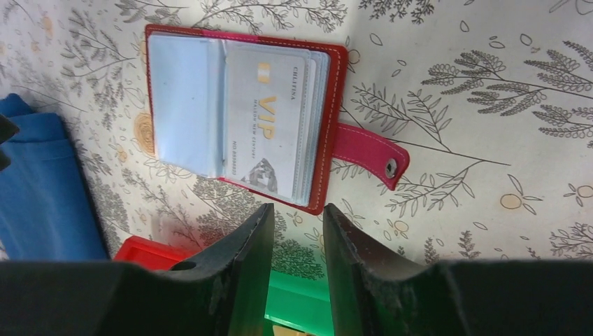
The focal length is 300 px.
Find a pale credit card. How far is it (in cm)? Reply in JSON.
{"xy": [264, 73], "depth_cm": 18.2}
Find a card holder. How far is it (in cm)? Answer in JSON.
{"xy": [245, 89], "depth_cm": 19.2}
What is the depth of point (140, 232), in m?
0.318
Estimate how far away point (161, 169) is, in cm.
26.8
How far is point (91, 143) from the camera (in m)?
0.312
